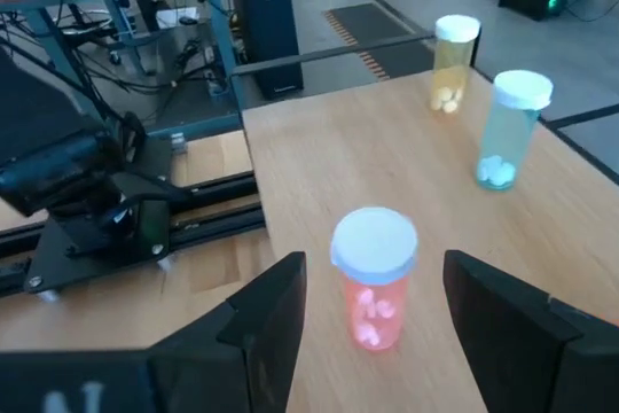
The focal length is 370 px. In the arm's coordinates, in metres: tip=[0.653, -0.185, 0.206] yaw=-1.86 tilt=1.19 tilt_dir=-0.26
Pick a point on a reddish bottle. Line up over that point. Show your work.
Reddish bottle: at (373, 291)
Going straight down, the gripper lands at: (382, 290)
Gap right in the picture ≈ -0.003 m
Gap up in the picture ≈ 0.003 m
Picture right, in the arm's axes = (cos(yaw), sin(yaw)) = (cos(-1.86), sin(-1.86)) = (-0.285, -0.958)
Picture up, in the arm's axes = (-sin(yaw), cos(yaw)) = (0.958, -0.285)
Move = gap right × picture right + gap up × picture up = -0.003 × (-0.285, -0.958) + 0.003 × (0.958, -0.285) = (0.004, 0.002) m
New position = tip + move = (0.653, -0.185) + (0.004, 0.002) = (0.657, -0.183) m
Length of the move = √(0.004² + 0.002²) = 0.004 m
Lined up before moving (within 0.02 m)? 0.004 < 0.02, so yes
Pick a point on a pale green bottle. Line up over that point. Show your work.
Pale green bottle: at (508, 130)
Going straight down, the gripper lands at: (382, 290)
Gap right in the picture ≈ 0.072 m
Gap up in the picture ≈ 0.098 m
Picture right, in the arm's axes = (cos(yaw), sin(yaw)) = (cos(-1.86), sin(-1.86)) = (-0.285, -0.958)
Picture up, in the arm's axes = (-sin(yaw), cos(yaw)) = (0.958, -0.285)
Move = gap right × picture right + gap up × picture up = 0.072 × (-0.285, -0.958) + 0.098 × (0.958, -0.285) = (0.073, -0.097) m
New position = tip + move = (0.653, -0.185) + (0.073, -0.097) = (0.726, -0.282) m
Length of the move = √(0.073² + (-0.097)²) = 0.121 m
Lined up before moving (within 0.02 m)? 0.121 ≥ 0.02, so no
